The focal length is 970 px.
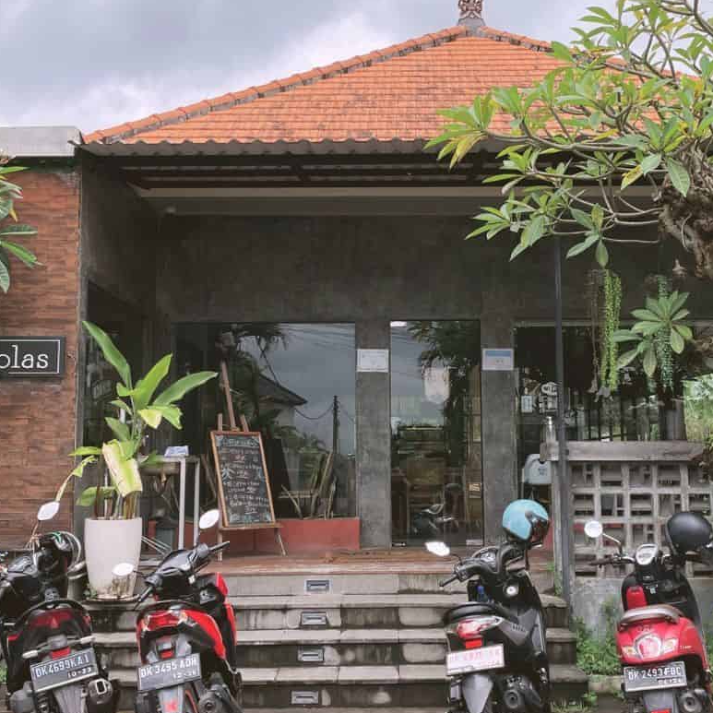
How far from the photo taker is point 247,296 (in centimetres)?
943

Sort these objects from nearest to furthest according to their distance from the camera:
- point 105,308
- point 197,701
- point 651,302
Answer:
point 197,701 < point 651,302 < point 105,308

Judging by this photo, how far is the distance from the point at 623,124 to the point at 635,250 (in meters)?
4.13

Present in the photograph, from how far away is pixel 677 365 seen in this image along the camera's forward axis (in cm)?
924

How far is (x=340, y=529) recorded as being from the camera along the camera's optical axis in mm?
9235

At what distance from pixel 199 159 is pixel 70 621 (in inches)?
138

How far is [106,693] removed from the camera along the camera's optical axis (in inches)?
196

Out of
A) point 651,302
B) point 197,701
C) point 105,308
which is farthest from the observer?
point 105,308

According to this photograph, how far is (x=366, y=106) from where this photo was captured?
30.4 ft

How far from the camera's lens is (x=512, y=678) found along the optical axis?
16.2ft

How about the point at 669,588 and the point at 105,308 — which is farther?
the point at 105,308

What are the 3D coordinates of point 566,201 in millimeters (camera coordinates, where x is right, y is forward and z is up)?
(1270, 5999, 942)

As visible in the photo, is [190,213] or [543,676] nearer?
[543,676]

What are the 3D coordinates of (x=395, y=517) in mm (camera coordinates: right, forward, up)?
(365, 9392, -1547)

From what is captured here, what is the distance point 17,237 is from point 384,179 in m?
2.96

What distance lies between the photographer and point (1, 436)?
6.99m

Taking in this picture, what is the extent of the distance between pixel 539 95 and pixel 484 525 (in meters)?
4.96

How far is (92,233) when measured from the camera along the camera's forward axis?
294 inches

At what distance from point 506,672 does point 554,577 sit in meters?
2.03

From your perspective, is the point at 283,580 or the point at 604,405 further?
the point at 604,405

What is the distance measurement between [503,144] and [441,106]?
239 cm

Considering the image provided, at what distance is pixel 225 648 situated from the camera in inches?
205

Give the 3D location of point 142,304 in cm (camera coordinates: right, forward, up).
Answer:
(-204, 912, 49)
